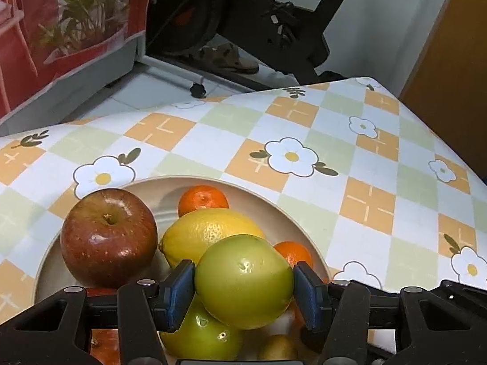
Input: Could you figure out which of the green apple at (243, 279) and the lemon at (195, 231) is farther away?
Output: lemon
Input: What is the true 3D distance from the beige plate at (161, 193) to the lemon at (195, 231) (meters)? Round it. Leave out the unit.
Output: 0.07
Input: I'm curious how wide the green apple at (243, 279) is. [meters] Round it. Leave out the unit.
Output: 0.05
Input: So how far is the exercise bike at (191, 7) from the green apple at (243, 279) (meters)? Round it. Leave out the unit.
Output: 1.15
